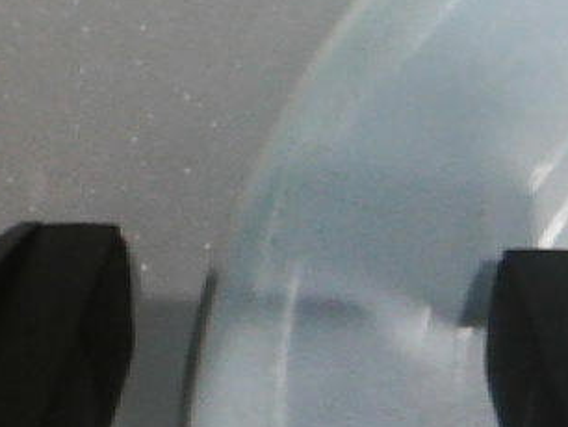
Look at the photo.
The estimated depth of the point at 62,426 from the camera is 9 cm.
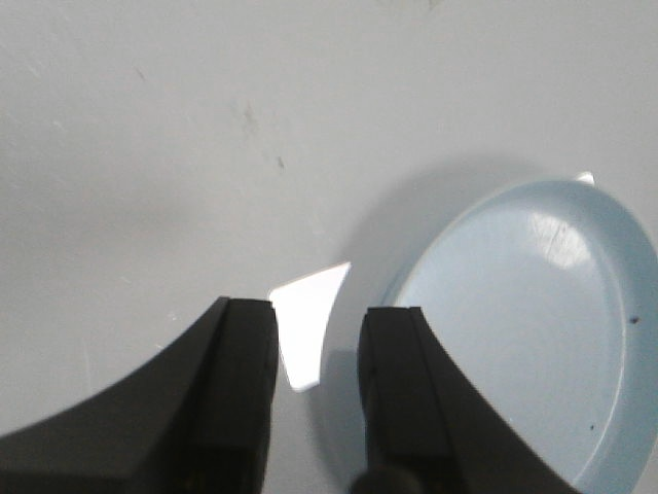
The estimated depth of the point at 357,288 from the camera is 20 cm.
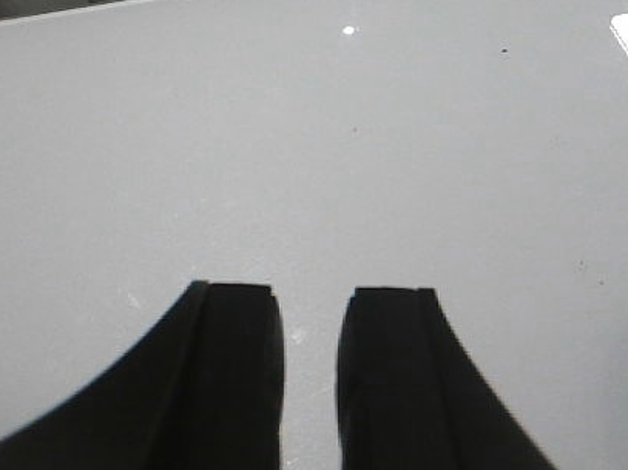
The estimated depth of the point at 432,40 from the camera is 70 cm.
